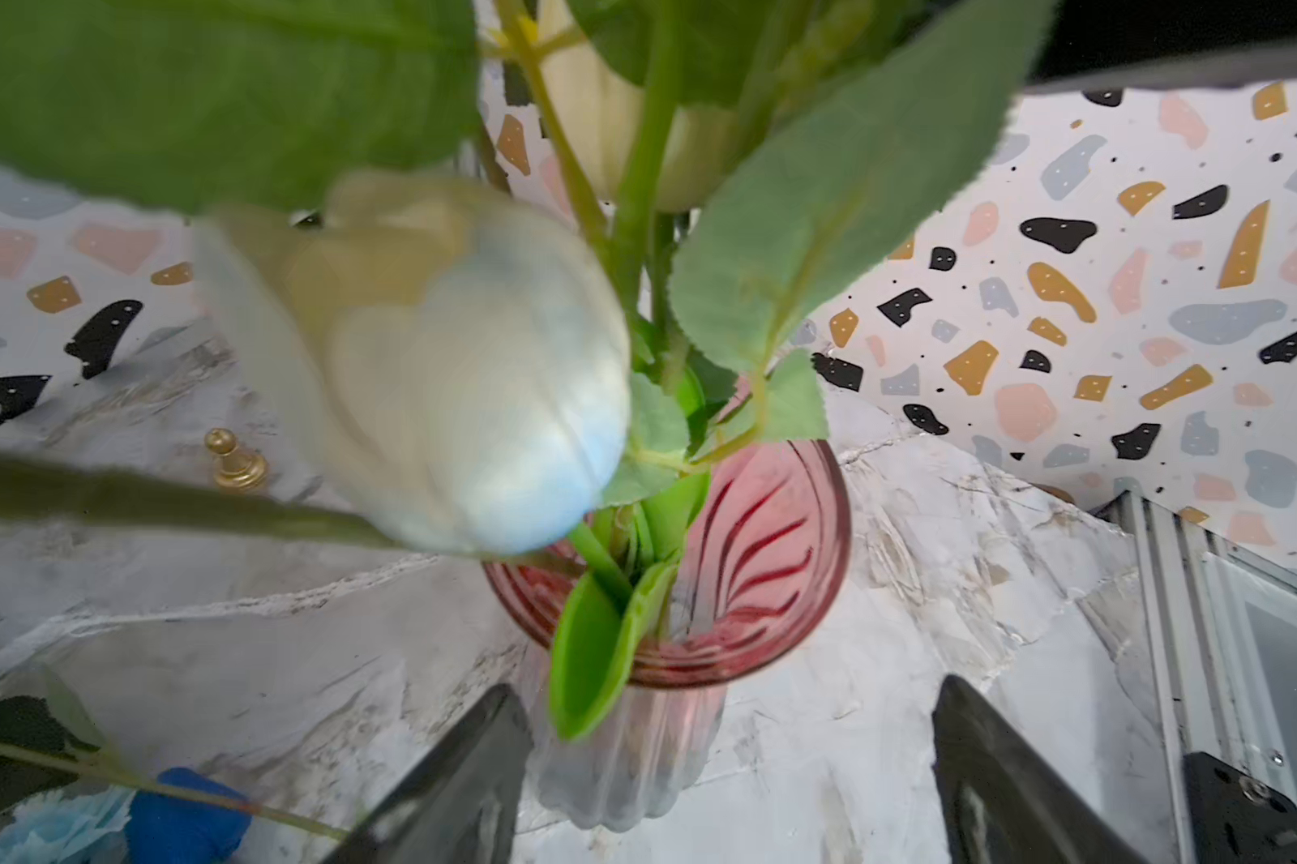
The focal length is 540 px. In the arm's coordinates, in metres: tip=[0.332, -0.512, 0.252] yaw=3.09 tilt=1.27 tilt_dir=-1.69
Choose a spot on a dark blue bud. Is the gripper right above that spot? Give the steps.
Dark blue bud: at (184, 818)
Where the gripper would land: below the picture
Offset right in the picture ≈ -0.176 m
Offset up in the picture ≈ 0.011 m
Picture right, in the arm's axes = (cos(yaw), sin(yaw)) = (cos(3.09), sin(3.09)) = (-0.999, 0.052)
Picture up, in the arm's axes = (-sin(yaw), cos(yaw)) = (-0.052, -0.999)
Move = offset right × picture right + offset up × picture up = -0.176 × (-0.999, 0.052) + 0.011 × (-0.052, -0.999) = (0.175, -0.020) m
New position = tip + move = (0.332, -0.512) + (0.175, -0.020) = (0.507, -0.532) m
Length of the move = √(0.175² + (-0.020)²) = 0.176 m
Lined up (within 0.02 m)? 0.176 ≥ 0.02, so no
